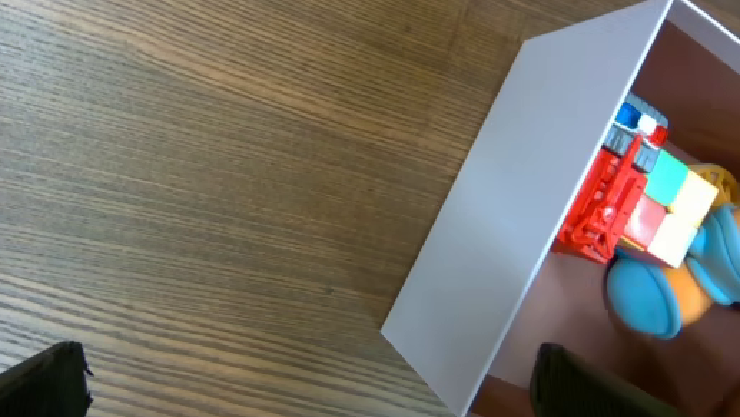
the red toy at (611, 191) depth along approach from the jaw tips: 11.9cm
sideways alignment to the cube at (690, 207): Right 20.0cm
lateral correction for the red toy at (611, 191): Right 13.6cm
remaining stroke from fingertips to the cube at (690, 207): 14.7cm
